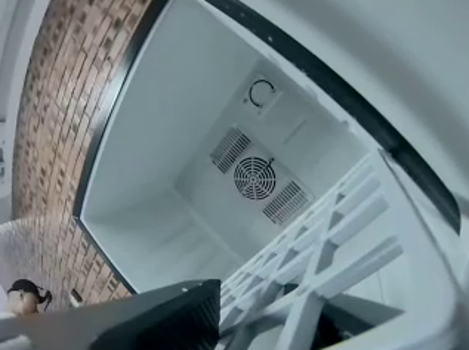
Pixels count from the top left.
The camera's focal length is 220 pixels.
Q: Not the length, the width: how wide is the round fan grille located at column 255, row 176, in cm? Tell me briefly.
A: About 7.8 cm.
